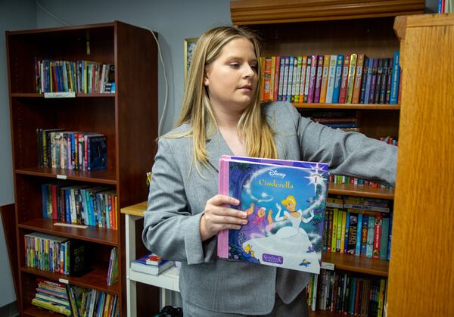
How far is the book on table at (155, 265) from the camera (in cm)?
212.0
